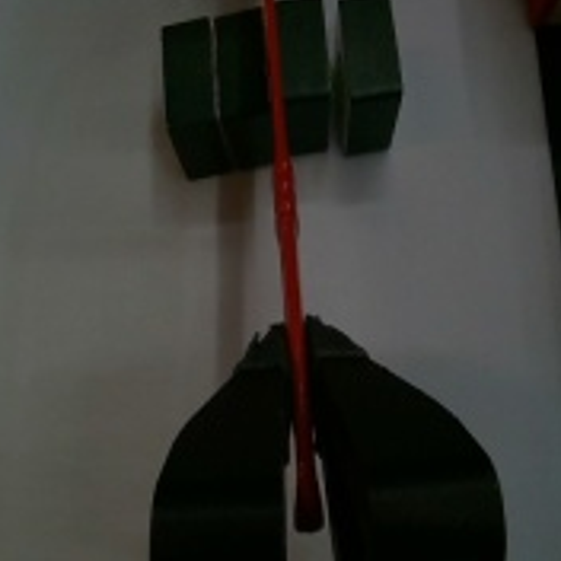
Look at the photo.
Point (396,460) from point (304,119), distance in centimeters? Digits only.
11.9
Less than 30 centimetres between the lens and point (154,454)? True or false?
True.
Need depth of point (243,30) from the camera. Give it in centimeters. Digits only.
17.2
